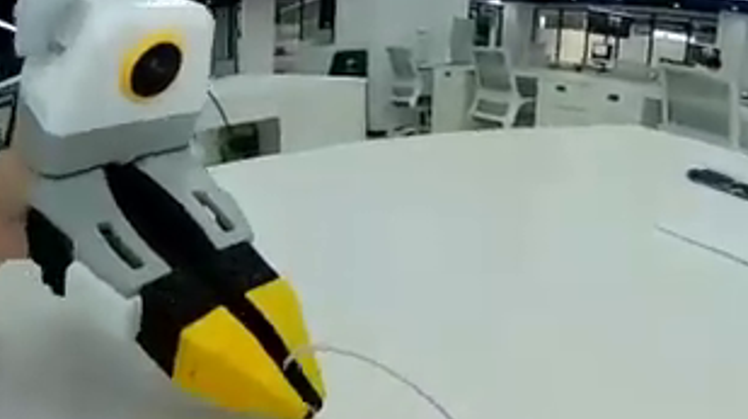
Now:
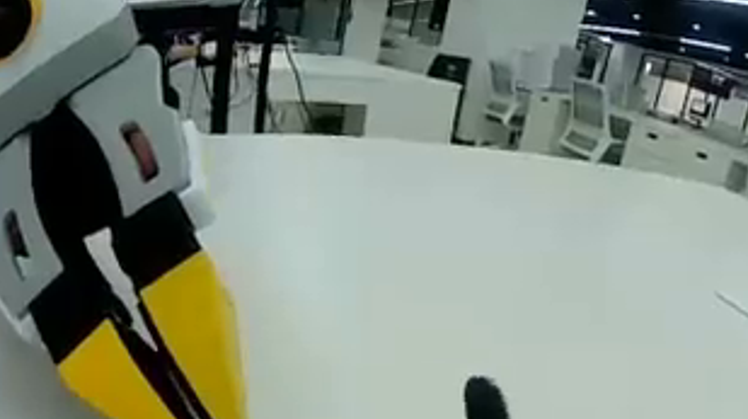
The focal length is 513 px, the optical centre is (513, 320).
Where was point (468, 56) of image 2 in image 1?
[364, 48]
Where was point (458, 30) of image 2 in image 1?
[349, 23]
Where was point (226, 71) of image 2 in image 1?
hidden
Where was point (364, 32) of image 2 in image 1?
[256, 45]
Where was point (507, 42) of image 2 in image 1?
[399, 25]
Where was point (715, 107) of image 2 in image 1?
[616, 48]
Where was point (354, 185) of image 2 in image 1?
[303, 198]
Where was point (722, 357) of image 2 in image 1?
[674, 280]
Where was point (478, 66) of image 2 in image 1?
[375, 55]
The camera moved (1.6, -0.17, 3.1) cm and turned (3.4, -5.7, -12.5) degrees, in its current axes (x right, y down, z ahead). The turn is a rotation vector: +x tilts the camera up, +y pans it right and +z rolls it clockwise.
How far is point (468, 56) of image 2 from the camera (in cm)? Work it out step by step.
Same point in image 1: (364, 48)
Lens distortion: too large to triangulate
Estimated depth ≈ 414.2 cm
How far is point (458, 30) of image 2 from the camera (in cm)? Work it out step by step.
Same point in image 1: (349, 23)
Lens distortion: too large to triangulate
Estimated depth ≈ 423.0 cm
